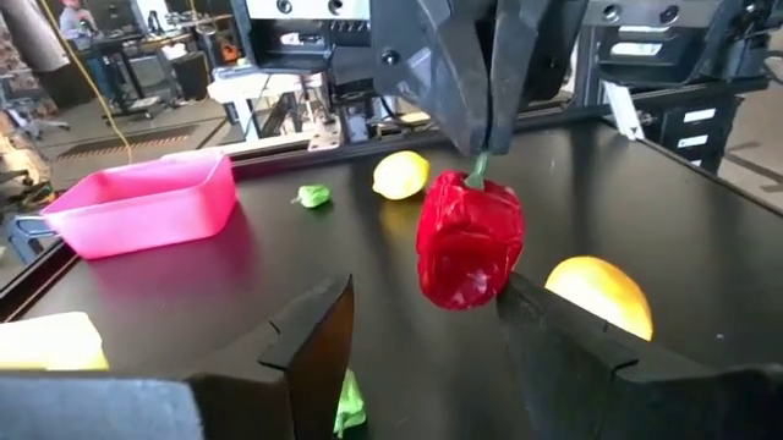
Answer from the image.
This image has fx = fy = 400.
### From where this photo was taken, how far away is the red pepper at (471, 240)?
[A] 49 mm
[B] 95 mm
B

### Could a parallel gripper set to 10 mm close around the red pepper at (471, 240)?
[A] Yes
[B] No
B

